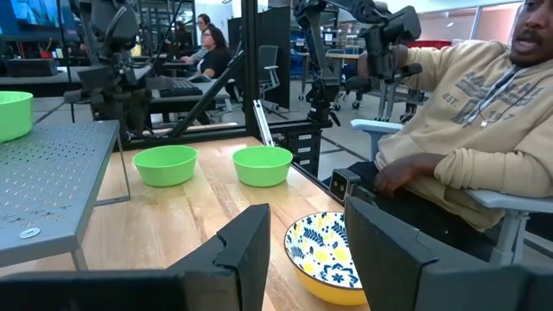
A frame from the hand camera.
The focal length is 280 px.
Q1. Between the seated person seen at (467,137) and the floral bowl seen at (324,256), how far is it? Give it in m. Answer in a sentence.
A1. Going straight from the floral bowl seen at (324,256) to the seated person seen at (467,137) covers 0.437 meters.

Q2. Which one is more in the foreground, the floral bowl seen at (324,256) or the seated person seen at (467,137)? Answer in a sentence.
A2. Between the seated person seen at (467,137) and the floral bowl seen at (324,256), the nearer to the camera turns out to be the floral bowl.

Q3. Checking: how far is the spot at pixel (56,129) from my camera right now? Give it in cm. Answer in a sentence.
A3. The depth of the spot at pixel (56,129) is 38.1 centimeters.

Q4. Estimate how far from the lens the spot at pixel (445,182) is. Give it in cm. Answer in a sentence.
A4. The z-distance from the camera to the spot at pixel (445,182) is 52.3 centimeters.

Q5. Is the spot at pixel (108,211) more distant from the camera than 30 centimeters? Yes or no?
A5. Yes

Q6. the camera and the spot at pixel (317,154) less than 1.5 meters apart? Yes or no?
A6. Yes

